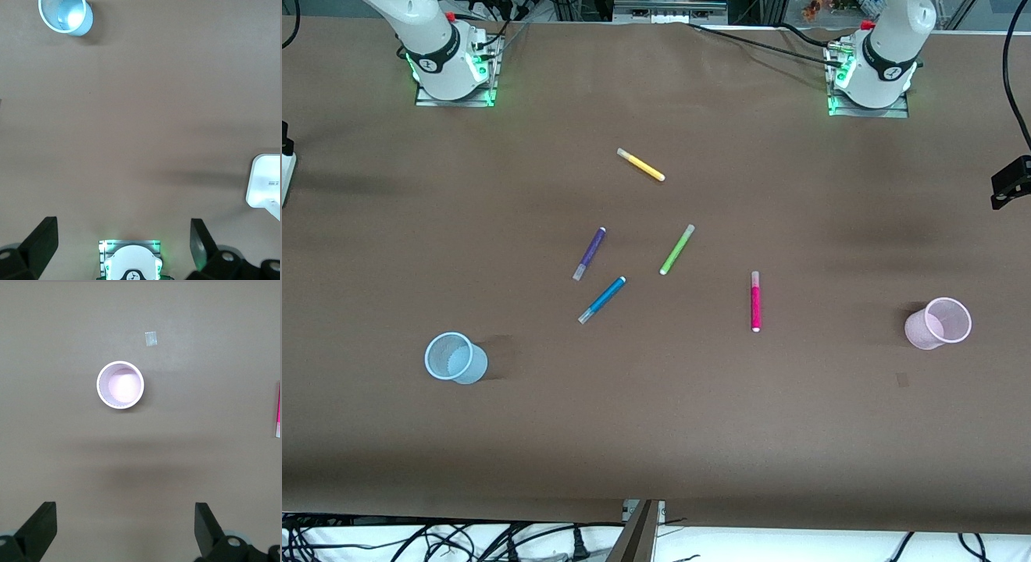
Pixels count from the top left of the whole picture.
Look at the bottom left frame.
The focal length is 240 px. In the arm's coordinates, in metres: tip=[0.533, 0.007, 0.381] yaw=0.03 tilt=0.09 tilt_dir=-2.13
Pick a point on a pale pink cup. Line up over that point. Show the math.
Pale pink cup: pixel (120, 384)
Going straight down, the gripper lands at: (145, 418)
Offset right in the picture ~ -0.056 m
Offset up in the picture ~ 0.081 m
Picture right, in the arm's axes = (cos(yaw), sin(yaw)) = (cos(0.03), sin(0.03)) = (1.000, 0.030)
Picture up, in the arm's axes = (-sin(yaw), cos(yaw)) = (-0.030, 1.000)
Move = offset right * picture right + offset up * picture up = -0.056 * (1.000, 0.030) + 0.081 * (-0.030, 1.000) = (-0.058, 0.079) m
New position = tip + move = (0.533, 0.007) + (-0.058, 0.079) = (0.475, 0.086) m
Distance to move = sqrt((-0.058)**2 + 0.079**2) = 0.098 m
Lined up to begin with (within 0.02 m)? 0.098 >= 0.02, so no
